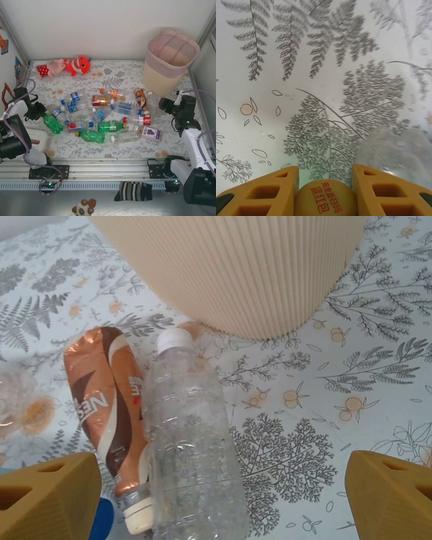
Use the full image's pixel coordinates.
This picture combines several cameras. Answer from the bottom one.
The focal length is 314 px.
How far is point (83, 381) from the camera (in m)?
0.245
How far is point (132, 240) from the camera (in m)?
0.218
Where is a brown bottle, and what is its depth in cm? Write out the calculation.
Location: (101, 393)
Endpoints: (90, 330), (148, 529)
Apparent span = sqrt((148 - 90)**2 + (529 - 330)**2) = 207 px
Real span ~ 16.1 cm
Depth = focal length * real span / apparent span = 314 * 16.1 / 207 = 24.4 cm
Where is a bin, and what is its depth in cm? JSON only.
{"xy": [221, 242], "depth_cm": 18.2}
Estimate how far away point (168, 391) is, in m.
0.224
